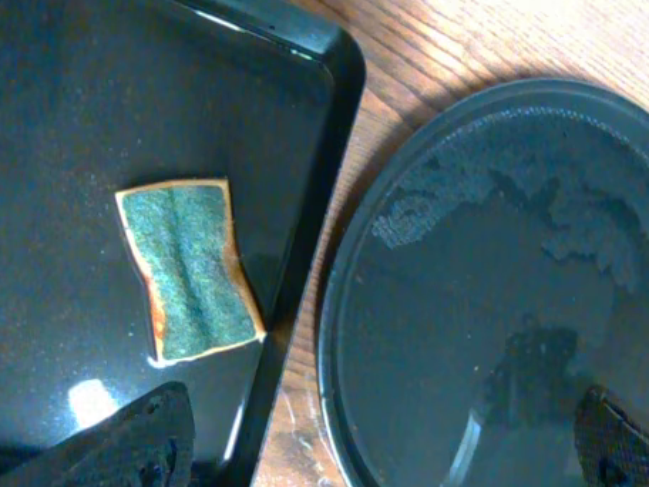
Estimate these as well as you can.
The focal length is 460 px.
<question>How much distance lies between the green sponge at pixel (190, 269) and the small rectangular black tray at pixel (26, 145), point to point, in mm?</question>
<answer>101</answer>
<question>Let me know the depth of the small rectangular black tray. I need it in mm.</question>
<answer>229</answer>
<question>Measure the green sponge for me, longest side. I need it in mm.</question>
<answer>93</answer>
<question>Estimate depth: the green sponge. I need it in mm.</question>
<answer>241</answer>
